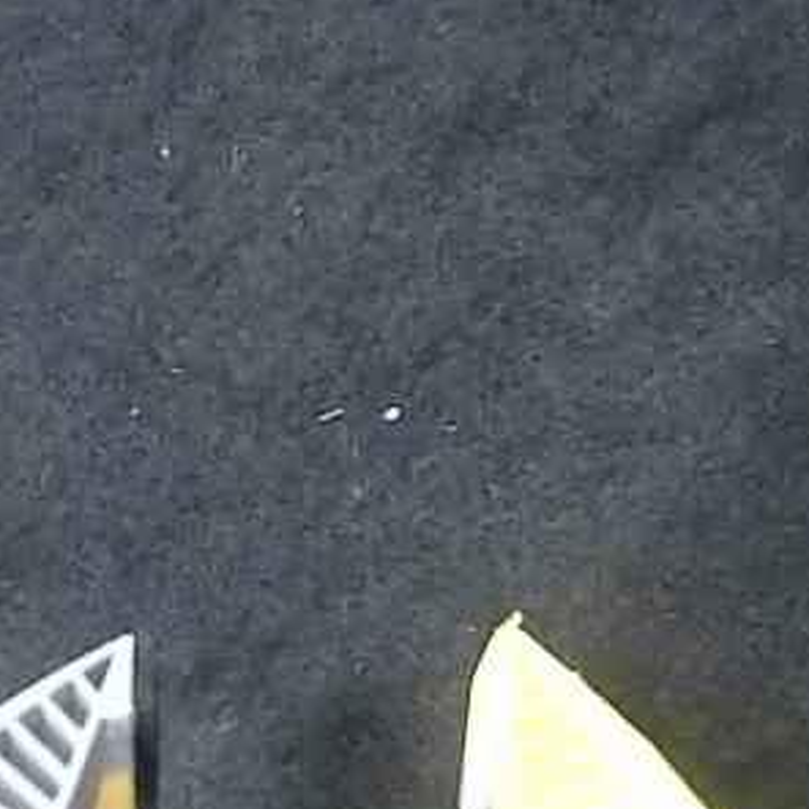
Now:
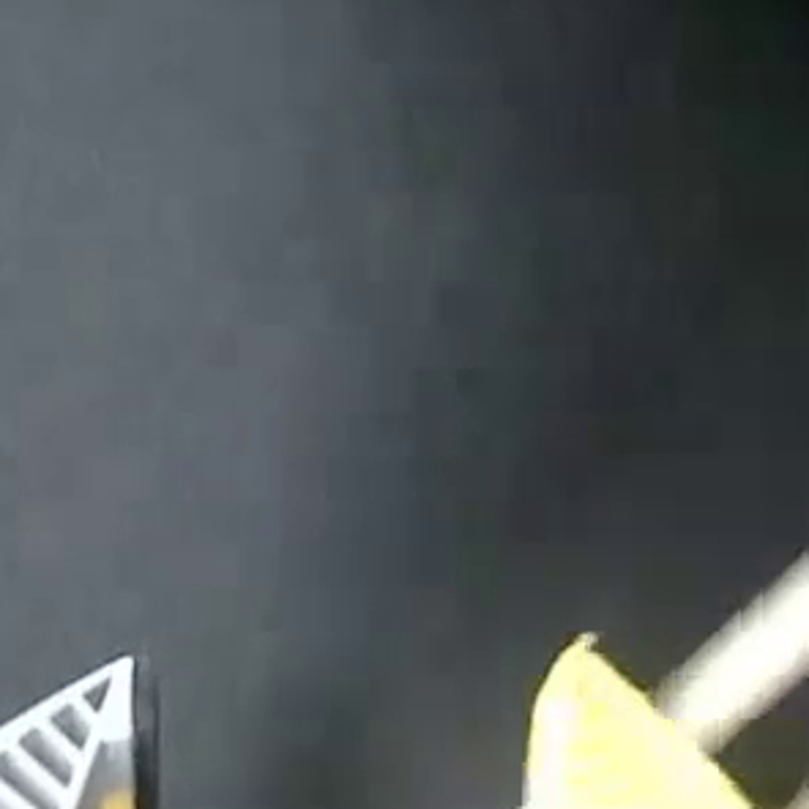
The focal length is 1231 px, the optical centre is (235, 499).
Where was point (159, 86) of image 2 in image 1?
out of view
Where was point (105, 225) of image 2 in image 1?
out of view
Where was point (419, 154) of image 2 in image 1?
out of view
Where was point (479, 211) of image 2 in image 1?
out of view
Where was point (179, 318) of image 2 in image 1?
out of view
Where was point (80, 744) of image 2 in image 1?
on the gripper
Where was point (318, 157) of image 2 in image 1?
out of view
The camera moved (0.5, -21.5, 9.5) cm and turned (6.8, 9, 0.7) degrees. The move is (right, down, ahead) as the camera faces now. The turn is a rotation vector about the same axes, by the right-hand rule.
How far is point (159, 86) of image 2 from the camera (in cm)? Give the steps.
Same point in image 1: out of view, so can't triangulate
Estimated depth ≈ 18.3 cm
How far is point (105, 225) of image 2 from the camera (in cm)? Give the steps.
Same point in image 1: out of view, so can't triangulate
Estimated depth ≈ 17.3 cm
